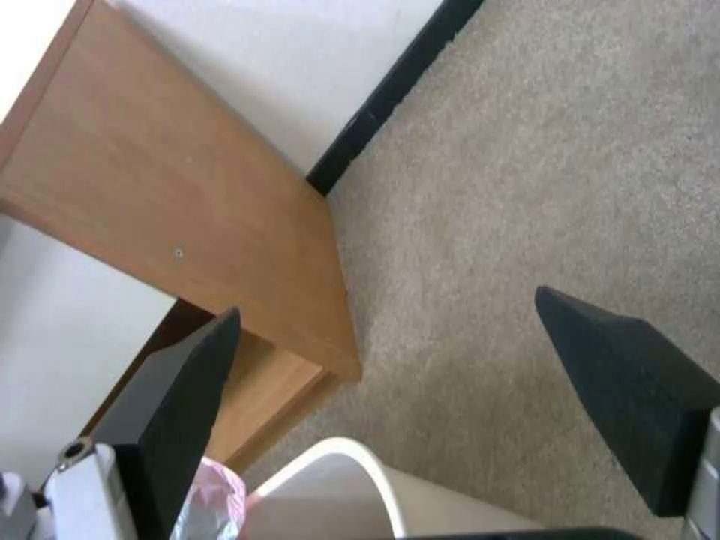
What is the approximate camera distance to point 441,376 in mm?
473

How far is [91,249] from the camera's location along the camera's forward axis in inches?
12.51

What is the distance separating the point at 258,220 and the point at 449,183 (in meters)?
0.29

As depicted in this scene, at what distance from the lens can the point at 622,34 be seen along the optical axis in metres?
0.45

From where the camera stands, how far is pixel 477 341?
455 millimetres

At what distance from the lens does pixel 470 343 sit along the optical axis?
0.46 metres

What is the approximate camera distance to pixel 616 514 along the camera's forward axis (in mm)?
325

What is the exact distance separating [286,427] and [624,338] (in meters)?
0.58

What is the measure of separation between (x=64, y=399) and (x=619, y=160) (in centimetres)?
65.9

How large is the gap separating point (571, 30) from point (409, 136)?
261 millimetres

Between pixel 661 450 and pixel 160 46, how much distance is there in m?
0.65

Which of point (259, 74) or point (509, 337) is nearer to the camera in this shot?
point (509, 337)

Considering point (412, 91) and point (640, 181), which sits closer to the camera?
point (640, 181)

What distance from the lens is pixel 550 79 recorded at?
0.49 m

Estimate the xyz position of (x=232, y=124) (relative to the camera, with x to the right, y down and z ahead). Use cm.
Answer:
(-21.0, -18.3, 60.2)

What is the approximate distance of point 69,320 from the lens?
35.2cm

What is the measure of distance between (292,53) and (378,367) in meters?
0.40

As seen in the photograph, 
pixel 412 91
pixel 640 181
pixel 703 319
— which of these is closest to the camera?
pixel 703 319

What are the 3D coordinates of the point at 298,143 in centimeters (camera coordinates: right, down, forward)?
(-11.6, -18.2, 69.3)

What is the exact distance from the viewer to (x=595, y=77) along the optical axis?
1.484 feet

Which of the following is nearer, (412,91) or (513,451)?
(513,451)

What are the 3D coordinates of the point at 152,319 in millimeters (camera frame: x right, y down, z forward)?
(-216, 37, 379)

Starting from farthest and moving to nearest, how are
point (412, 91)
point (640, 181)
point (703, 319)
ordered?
point (412, 91), point (640, 181), point (703, 319)
